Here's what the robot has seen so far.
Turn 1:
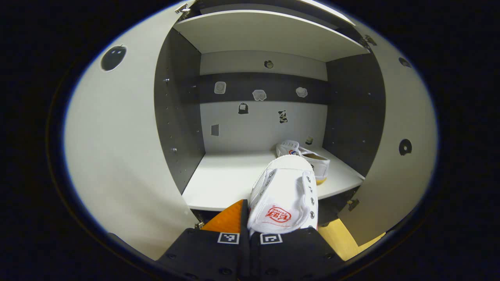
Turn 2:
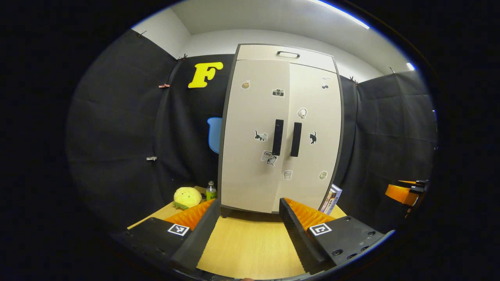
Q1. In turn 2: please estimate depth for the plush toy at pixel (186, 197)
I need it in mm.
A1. 606 mm

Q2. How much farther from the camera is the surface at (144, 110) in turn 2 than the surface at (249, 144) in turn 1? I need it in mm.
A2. 210 mm

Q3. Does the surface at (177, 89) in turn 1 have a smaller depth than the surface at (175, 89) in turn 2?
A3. yes

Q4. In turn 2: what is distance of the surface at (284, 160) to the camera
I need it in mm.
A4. 471 mm

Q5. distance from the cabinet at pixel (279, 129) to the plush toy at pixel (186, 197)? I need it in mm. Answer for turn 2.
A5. 655 mm

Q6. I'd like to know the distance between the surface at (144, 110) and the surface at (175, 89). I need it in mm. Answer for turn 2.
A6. 350 mm

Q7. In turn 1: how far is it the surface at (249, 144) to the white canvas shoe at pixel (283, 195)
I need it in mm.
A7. 356 mm

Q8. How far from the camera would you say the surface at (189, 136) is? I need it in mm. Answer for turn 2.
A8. 914 mm

